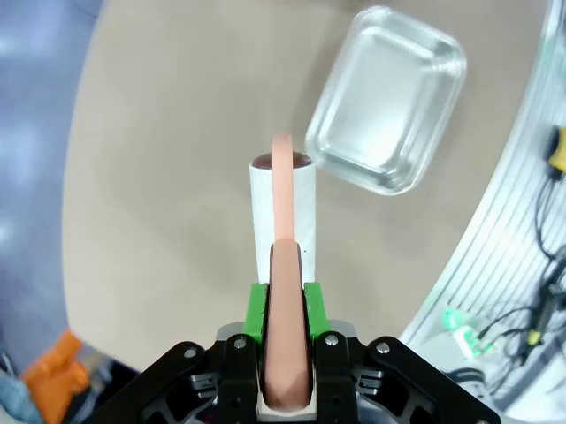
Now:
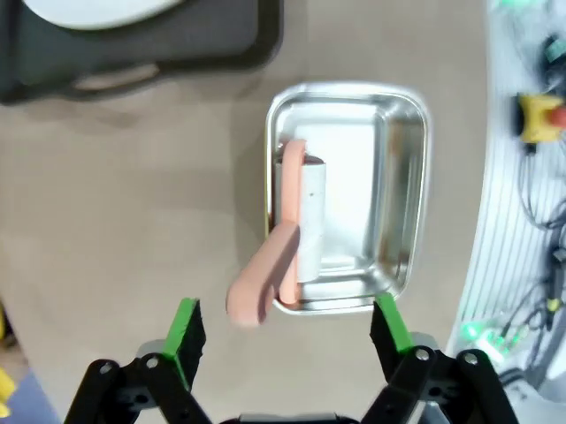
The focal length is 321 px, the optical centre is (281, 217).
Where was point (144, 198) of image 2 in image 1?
[243, 54]
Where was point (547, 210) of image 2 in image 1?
[556, 245]
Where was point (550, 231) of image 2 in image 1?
[553, 264]
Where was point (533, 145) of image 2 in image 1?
[560, 174]
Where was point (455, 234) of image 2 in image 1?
[465, 184]
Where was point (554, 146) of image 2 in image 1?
out of view
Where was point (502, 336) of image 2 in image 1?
[478, 338]
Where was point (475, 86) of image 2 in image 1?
[514, 77]
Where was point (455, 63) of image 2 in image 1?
[502, 53]
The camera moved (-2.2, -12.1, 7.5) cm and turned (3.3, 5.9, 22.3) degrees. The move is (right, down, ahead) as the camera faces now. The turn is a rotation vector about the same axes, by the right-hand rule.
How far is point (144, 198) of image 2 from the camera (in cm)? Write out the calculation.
Match in image 1: (243, 54)
Lens distortion: too large to triangulate
Estimated depth ≈ 28.2 cm
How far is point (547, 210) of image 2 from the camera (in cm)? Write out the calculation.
Match in image 1: (556, 245)
Lens distortion: too large to triangulate
Estimated depth ≈ 50.2 cm
